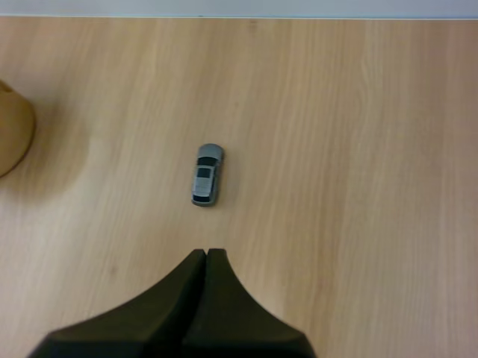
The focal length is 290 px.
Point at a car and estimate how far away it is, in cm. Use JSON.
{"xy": [211, 153], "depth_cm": 30.5}
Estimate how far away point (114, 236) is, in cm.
31.9
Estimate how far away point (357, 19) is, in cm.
32.9
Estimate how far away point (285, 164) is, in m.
0.30
